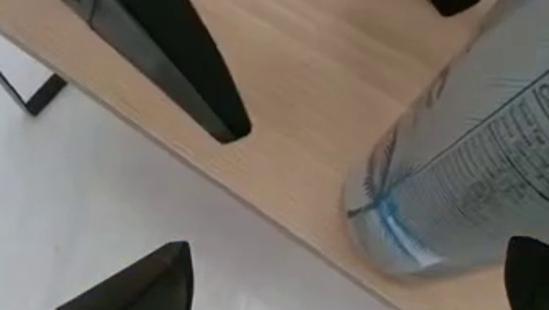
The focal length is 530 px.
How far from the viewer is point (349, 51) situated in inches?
9.18

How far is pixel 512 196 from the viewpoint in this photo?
0.115m

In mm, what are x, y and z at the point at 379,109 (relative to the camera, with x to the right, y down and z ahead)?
(45, -19, 226)

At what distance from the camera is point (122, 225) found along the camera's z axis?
1.120 ft

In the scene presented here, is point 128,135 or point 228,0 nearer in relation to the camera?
point 228,0

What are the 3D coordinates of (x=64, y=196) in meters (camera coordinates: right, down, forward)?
(-0.133, 0.026, 0.343)

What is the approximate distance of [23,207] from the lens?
1.110ft

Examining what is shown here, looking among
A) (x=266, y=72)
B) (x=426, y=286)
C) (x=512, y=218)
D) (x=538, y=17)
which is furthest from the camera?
(x=266, y=72)

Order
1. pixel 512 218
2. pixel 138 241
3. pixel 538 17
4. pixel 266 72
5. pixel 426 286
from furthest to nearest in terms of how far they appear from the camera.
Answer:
pixel 138 241
pixel 266 72
pixel 426 286
pixel 512 218
pixel 538 17

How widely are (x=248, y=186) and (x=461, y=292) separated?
3.65 inches

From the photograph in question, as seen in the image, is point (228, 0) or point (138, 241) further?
point (138, 241)

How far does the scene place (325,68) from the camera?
0.753 ft

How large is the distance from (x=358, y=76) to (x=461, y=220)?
10.6 cm

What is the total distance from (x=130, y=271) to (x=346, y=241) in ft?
0.418

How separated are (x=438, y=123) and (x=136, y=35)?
0.257 feet

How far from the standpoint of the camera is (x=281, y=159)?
0.700ft

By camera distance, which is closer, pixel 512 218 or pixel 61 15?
pixel 512 218

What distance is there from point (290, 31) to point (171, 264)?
0.526ft

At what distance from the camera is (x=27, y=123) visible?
1.168 ft

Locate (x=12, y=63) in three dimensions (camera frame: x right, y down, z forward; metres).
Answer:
(-0.176, -0.061, 0.368)

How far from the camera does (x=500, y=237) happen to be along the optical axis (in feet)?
0.434

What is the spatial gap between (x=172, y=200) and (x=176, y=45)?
0.263 meters

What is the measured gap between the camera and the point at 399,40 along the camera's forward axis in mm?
238
